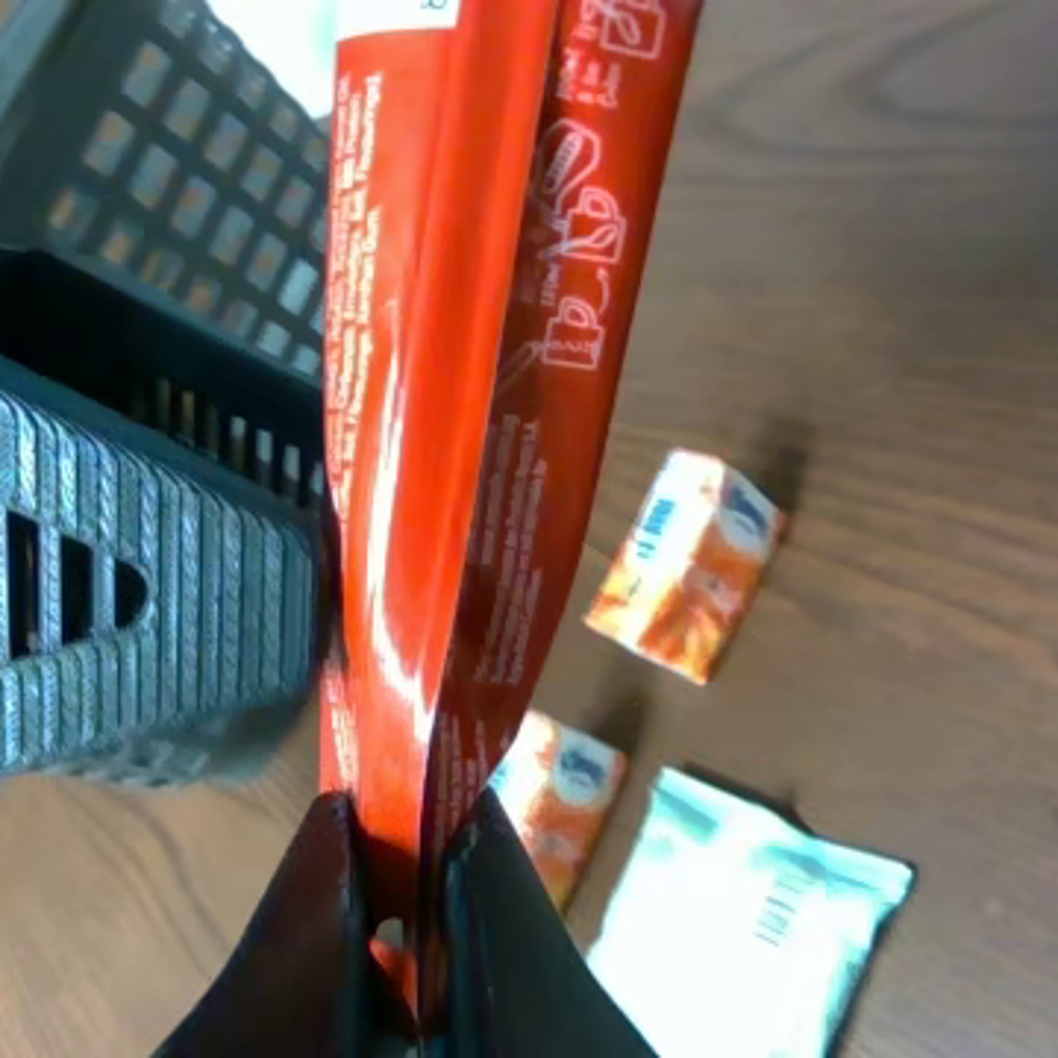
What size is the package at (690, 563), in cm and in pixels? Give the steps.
Physical size: about 7.2 cm
Opposite edges: (644, 653), (738, 473)
Size in the image = sqrt((738 - 644)^2 + (653 - 473)^2) = 203 px
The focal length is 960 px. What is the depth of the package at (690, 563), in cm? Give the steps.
Distance = focal length * physical size / size in the image = 960 * 7.2 / 203 = 34.0 cm
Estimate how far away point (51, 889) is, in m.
0.658
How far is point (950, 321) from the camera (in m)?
0.351
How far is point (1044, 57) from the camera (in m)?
0.368
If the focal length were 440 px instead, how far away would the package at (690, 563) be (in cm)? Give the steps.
Distance = focal length * physical size / size in the image = 440 * 7.2 / 203 = 15.6 cm
